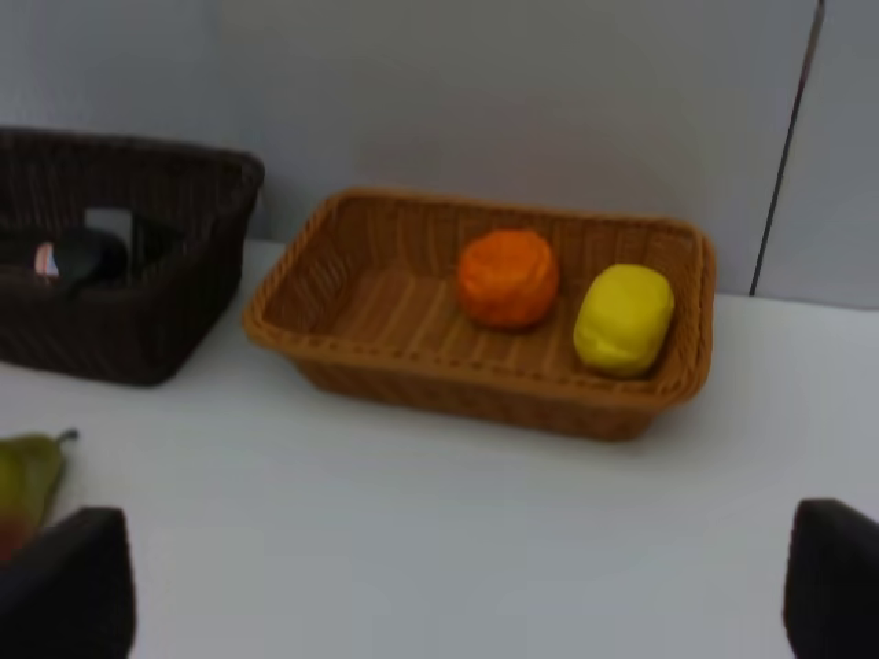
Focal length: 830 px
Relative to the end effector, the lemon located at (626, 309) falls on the right.
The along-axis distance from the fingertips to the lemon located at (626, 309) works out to 15.5 inches.
